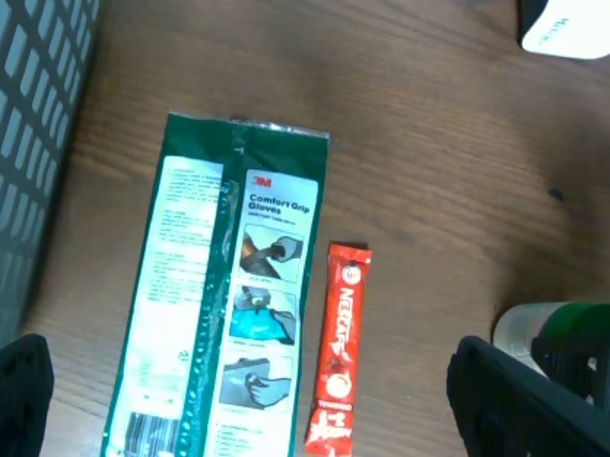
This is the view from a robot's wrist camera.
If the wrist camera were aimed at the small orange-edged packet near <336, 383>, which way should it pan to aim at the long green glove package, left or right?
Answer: left
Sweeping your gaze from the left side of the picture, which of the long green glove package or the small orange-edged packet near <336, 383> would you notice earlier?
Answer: the long green glove package
